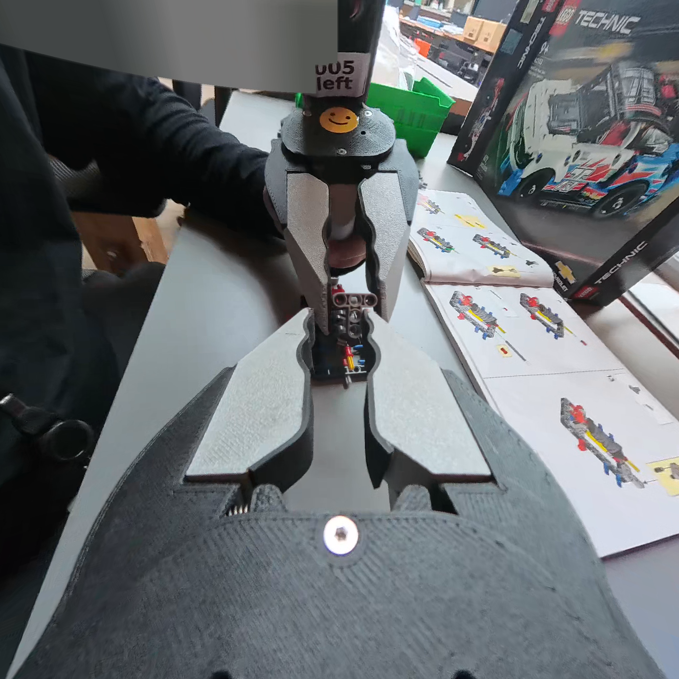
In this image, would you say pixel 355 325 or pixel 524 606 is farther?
pixel 355 325

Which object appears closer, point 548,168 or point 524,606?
point 524,606

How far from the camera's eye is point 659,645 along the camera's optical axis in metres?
0.16

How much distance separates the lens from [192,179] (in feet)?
0.97

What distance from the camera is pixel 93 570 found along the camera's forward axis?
1.91 inches

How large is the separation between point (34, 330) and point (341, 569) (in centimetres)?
27.5

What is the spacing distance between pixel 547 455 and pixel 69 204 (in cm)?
53.8

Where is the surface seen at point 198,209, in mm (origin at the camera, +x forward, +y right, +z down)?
(327, -161, -149)

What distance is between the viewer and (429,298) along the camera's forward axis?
322 millimetres

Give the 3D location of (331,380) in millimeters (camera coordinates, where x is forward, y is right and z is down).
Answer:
(230, -6, 33)

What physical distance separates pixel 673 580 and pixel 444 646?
278 mm

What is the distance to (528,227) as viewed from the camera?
446 mm

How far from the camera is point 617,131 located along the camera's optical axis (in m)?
0.33

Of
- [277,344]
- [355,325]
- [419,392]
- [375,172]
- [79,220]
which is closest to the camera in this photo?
[419,392]

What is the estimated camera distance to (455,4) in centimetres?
399.3

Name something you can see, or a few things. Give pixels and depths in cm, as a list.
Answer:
- open instruction booklet (551, 367): 28.4 cm
- assembly (341, 358): 22.5 cm
- green bin (415, 117): 55.2 cm
- beam (354, 300): 14.9 cm

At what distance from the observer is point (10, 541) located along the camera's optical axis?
199 millimetres

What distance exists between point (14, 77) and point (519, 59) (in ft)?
2.18
